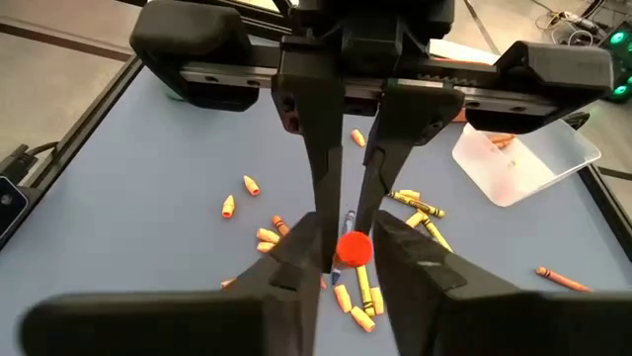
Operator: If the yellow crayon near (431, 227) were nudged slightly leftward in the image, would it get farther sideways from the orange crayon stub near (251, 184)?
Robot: no
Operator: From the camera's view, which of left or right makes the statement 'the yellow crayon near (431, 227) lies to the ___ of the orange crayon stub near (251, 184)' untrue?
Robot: left
